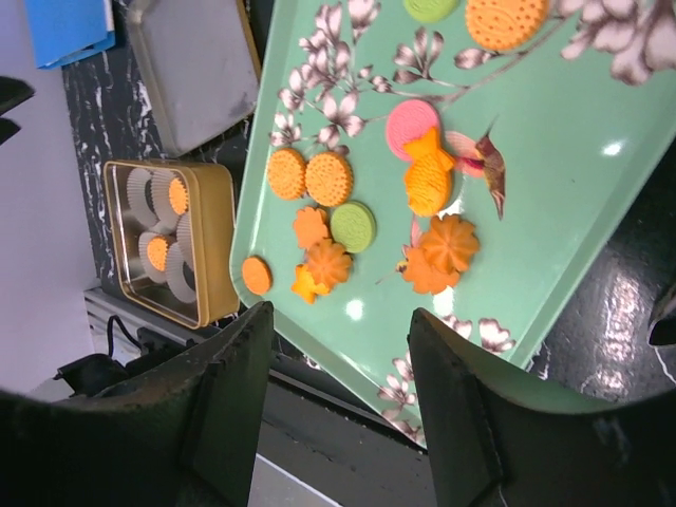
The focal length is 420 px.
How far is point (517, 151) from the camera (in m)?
0.274
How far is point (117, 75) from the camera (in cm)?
55.1
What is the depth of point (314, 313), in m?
0.425
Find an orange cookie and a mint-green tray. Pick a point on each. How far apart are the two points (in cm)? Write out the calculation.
Orange cookie: pixel (285, 164), depth ~ 38.6 cm
Mint-green tray: pixel (581, 100), depth ~ 24.7 cm
Difference across the image ~ 19.7 cm
Depth difference = 38.6 - 24.7 = 13.9 cm
Distance = sqrt(difference across the image**2 + depth difference**2) = sqrt(19.7**2 + 13.9**2) = 24.1 cm
